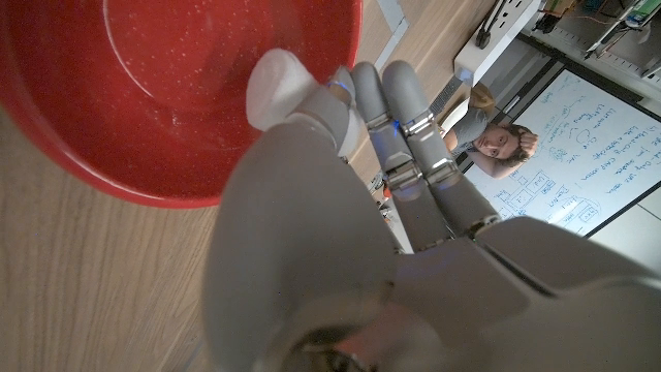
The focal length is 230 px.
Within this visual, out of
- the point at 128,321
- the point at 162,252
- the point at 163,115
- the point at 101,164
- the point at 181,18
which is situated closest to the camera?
the point at 101,164

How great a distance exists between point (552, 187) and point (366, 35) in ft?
6.250

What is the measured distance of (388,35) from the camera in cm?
25.1

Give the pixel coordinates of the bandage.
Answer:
[276,85]

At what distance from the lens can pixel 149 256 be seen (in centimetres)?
22.9

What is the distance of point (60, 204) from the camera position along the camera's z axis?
0.146 metres

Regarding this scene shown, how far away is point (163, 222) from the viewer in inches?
8.37

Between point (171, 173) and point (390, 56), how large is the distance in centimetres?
26.2

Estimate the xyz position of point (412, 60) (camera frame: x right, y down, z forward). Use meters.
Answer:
(0.113, -0.176, 0.320)

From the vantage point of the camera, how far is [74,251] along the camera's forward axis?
0.568 ft

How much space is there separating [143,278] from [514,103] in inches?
82.60

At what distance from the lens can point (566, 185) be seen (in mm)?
1468

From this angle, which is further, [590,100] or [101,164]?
[590,100]

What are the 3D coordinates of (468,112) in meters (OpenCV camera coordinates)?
(0.686, -0.394, 1.149)

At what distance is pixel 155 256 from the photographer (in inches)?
9.25

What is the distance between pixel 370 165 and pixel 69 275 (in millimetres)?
442

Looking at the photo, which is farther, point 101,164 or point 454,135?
point 454,135

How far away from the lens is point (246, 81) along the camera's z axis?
6.80 inches
